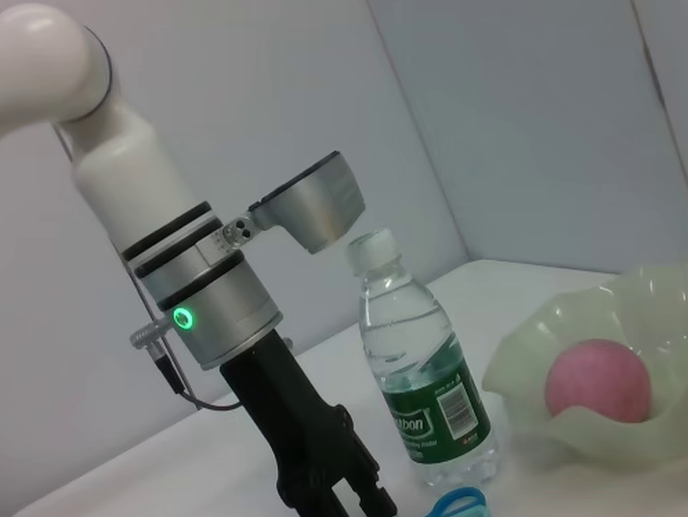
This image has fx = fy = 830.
From the camera, how far is the spot at pixel x=115, y=125?
0.483 m
What distance is there between the spot at pixel x=453, y=203 and the spot at pixel x=49, y=408?
0.506 m
How far back from the lens is the spot at pixel x=156, y=38?
0.888 m
Depth check: is the spot at pixel x=49, y=408 in front of the spot at pixel x=453, y=203 from the camera's point of view? Write 1 for yes and 0 for no.
1
